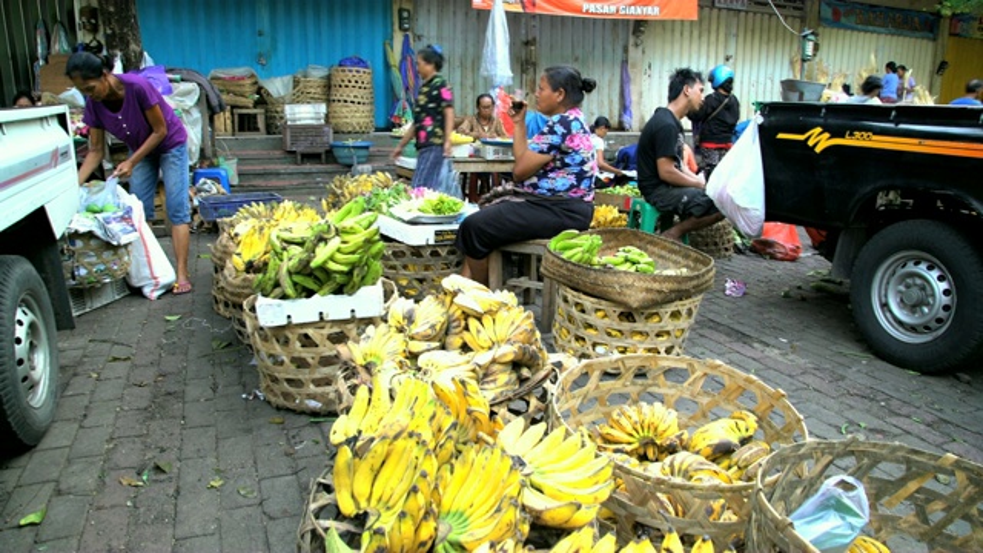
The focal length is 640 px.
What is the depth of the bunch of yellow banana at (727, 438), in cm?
258.8
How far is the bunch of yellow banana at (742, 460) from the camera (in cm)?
244.9
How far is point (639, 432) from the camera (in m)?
2.646
